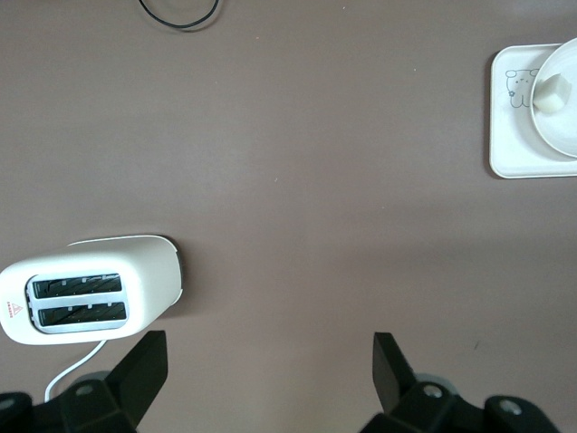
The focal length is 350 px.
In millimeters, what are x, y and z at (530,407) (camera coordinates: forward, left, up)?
(94, -66, -52)

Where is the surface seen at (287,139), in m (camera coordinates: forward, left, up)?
(0.622, 0.002, 0.135)

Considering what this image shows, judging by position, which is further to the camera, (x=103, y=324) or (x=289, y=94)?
(x=289, y=94)

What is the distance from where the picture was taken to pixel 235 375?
0.664 meters

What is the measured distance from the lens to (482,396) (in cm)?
65.2

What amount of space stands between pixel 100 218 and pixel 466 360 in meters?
0.728

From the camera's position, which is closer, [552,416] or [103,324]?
[103,324]

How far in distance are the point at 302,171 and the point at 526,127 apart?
39.7 cm

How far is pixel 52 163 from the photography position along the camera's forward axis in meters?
0.638

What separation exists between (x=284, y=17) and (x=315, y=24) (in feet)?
0.178

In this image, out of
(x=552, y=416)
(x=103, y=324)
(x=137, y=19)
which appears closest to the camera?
(x=103, y=324)

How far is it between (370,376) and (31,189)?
28.29 inches

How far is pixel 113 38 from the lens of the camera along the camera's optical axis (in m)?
0.615

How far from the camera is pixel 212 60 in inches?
24.13

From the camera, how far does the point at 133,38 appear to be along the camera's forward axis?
0.614 meters

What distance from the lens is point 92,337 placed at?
50.9 cm

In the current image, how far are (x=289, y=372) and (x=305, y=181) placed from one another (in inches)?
14.22

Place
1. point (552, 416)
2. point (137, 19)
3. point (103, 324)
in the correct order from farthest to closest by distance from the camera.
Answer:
point (552, 416) > point (137, 19) > point (103, 324)

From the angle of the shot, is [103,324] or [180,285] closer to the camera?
[103,324]

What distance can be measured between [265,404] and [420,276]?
0.381 m

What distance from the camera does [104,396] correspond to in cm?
10.6

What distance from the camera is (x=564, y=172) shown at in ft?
1.993

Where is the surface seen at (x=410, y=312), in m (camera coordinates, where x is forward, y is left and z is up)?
(0.642, -0.226, -0.177)
